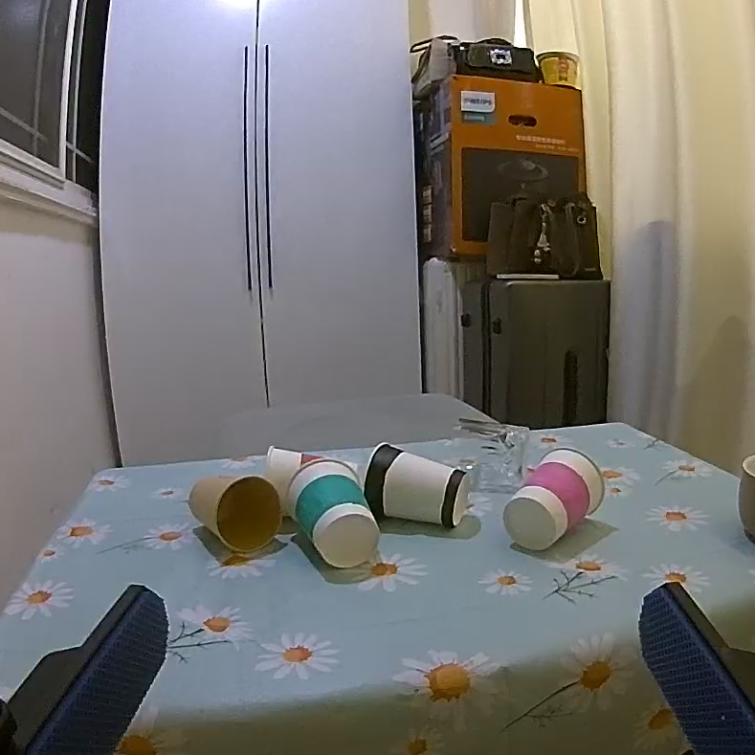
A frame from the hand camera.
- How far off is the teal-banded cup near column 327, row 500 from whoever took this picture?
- 50.4 centimeters
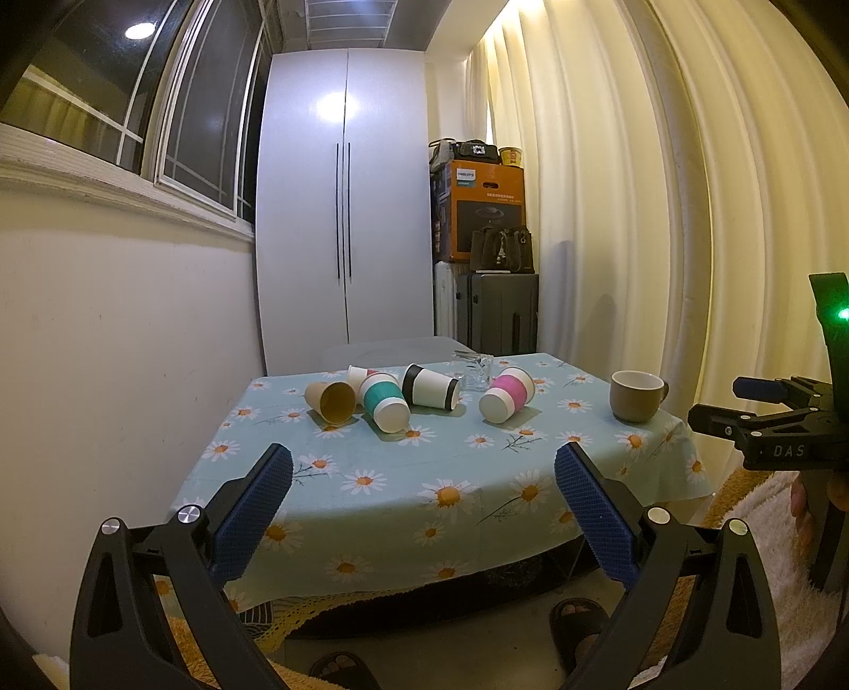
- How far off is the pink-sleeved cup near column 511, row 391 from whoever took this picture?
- 51.5 centimeters
